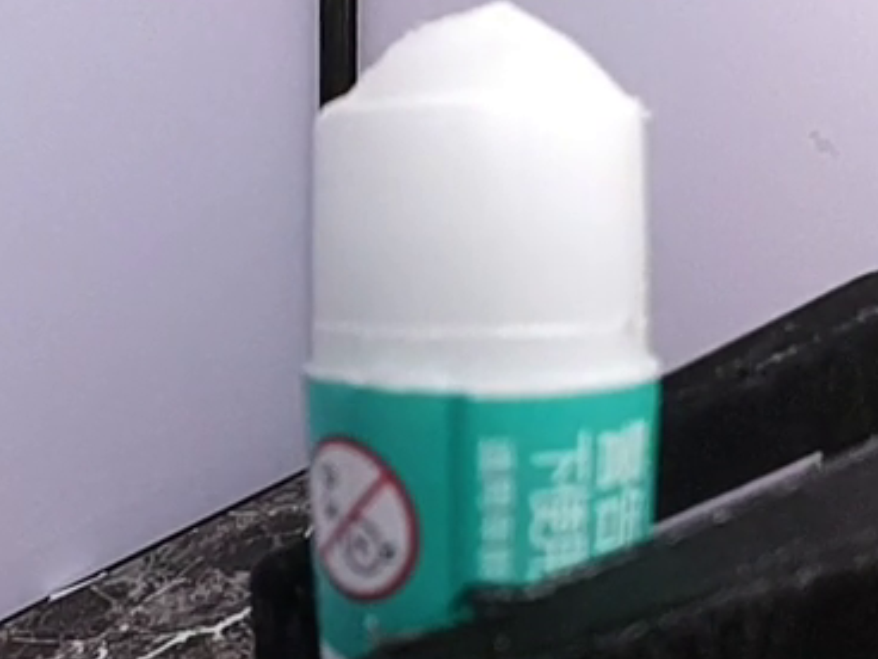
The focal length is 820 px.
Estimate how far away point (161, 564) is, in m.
0.723
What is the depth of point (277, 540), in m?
0.770
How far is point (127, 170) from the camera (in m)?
0.666
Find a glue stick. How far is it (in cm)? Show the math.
Location: (485, 368)
Edge pixels: (314, 337), (648, 330)
Size in pixels = √((648 − 314)² + (337 − 330)²) = 334 px
True size ≈ 2.0 cm
Depth = focal length × true size ÷ size in pixels = 820 × 2.0 ÷ 334 = 4.9 cm
